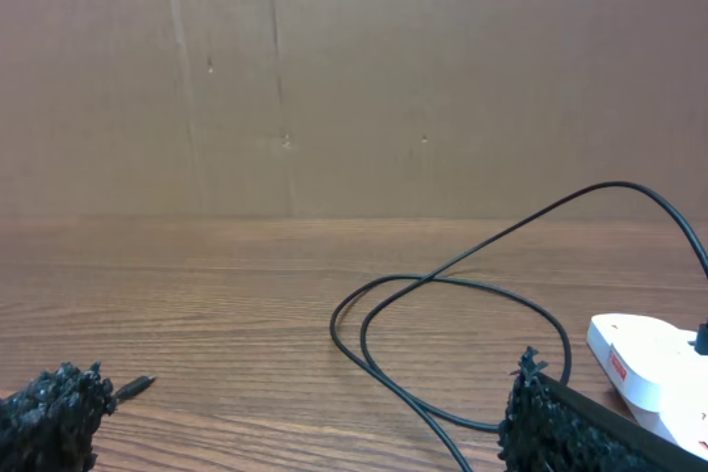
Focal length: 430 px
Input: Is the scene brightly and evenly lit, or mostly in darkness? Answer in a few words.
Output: Fairly bright, even lighting
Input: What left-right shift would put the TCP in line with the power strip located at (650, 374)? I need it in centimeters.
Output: right 21.2 cm
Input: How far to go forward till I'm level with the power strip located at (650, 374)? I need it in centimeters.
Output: 13.1 cm
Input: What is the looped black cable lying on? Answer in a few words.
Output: A wooden surface
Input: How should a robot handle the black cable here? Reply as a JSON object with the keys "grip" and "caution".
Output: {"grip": "pinch the cable gently across its thickness", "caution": "move slowly so the loops do not snag or pull on the gripper"}
